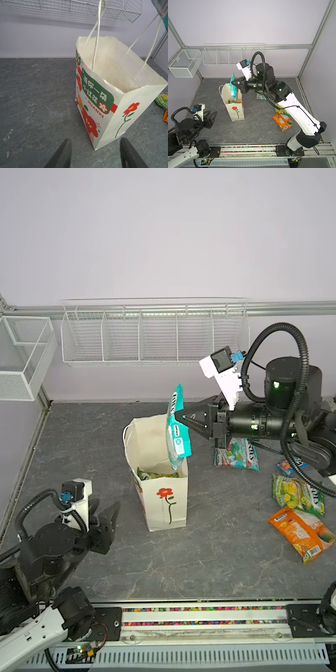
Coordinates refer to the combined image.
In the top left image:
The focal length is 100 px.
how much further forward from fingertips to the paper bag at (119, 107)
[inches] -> The paper bag at (119, 107) is 3.3 inches ahead.
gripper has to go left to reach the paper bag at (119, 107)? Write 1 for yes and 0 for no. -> 0
